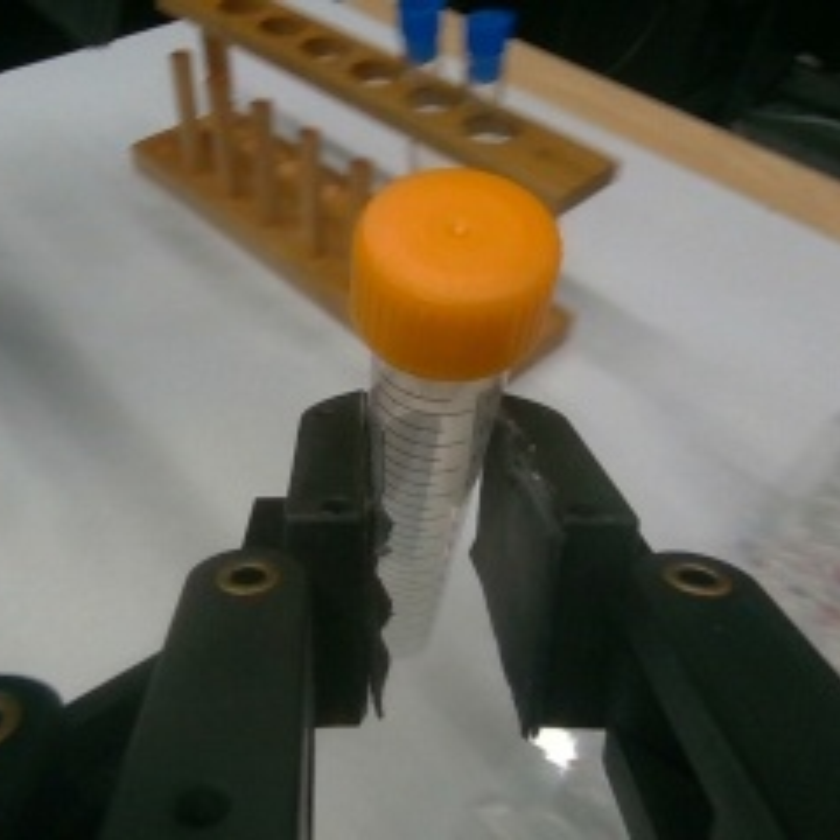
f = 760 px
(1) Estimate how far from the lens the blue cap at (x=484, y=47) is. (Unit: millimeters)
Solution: Roughly 257 mm.
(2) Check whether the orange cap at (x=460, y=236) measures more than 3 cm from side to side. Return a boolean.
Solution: false
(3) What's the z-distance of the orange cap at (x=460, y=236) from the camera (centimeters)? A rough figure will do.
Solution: It's roughly 6 cm from the lens.
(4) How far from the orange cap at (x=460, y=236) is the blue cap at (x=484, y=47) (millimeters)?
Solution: The distance is about 229 mm.
